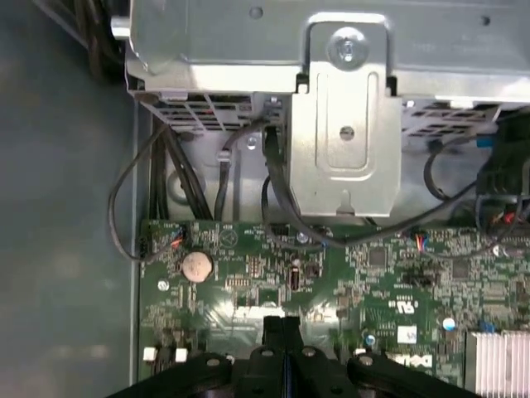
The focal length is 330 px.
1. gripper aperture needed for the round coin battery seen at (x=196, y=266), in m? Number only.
0.019
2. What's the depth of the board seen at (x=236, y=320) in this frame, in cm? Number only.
22.4
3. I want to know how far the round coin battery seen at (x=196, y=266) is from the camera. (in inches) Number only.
8.6
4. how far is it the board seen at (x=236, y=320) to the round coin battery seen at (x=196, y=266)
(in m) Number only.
0.046
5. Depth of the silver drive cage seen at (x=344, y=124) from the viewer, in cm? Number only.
14.2
